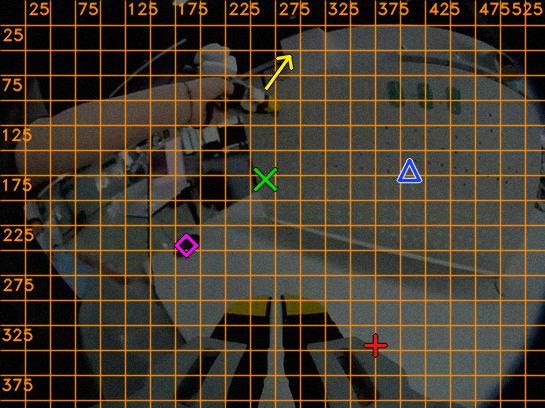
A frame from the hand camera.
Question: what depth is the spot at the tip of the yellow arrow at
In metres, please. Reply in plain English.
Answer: It's about 2.058 metres away.

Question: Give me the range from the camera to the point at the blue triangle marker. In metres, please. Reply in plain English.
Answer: Close to 0.241 metres.

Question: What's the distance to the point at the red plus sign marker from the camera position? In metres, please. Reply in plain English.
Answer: About 0.177 metres.

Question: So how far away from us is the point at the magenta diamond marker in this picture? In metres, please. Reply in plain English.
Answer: The depth is 0.485 metres.

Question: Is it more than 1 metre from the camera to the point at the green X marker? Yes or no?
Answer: No

